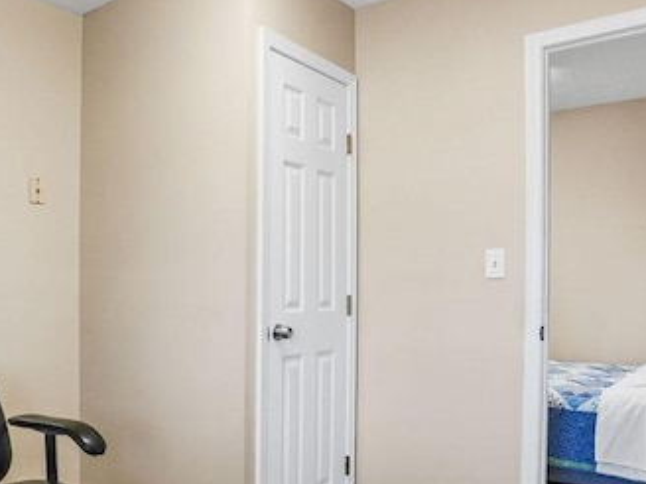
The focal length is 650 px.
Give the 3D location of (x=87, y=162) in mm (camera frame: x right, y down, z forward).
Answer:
(-1150, -392, 3064)

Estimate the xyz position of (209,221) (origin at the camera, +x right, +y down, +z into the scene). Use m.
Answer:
(-0.46, -0.08, 2.60)

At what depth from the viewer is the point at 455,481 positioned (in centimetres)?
287

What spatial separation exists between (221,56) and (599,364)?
3.62 m

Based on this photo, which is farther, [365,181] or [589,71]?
[589,71]

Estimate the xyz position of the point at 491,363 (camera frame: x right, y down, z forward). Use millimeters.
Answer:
(684, 512, 2837)

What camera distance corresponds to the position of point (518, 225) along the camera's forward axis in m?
2.81

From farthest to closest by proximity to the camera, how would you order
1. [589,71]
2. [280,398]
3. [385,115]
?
[589,71] → [385,115] → [280,398]

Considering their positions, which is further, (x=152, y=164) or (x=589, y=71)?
(x=589, y=71)

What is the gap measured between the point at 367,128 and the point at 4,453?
215 centimetres

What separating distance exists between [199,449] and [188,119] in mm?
1374

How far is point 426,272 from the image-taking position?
9.93ft

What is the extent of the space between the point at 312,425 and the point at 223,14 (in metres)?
1.76

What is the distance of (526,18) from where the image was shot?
2.87 m

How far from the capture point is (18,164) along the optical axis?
9.22ft

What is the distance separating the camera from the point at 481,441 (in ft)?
9.29

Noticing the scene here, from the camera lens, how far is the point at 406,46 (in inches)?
124

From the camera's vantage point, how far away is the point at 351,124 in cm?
319

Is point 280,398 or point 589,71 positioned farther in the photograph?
point 589,71

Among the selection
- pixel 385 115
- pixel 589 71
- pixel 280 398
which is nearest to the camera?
pixel 280 398

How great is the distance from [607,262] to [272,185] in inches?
136

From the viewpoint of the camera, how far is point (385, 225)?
3.14 m

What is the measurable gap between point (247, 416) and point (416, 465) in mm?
920
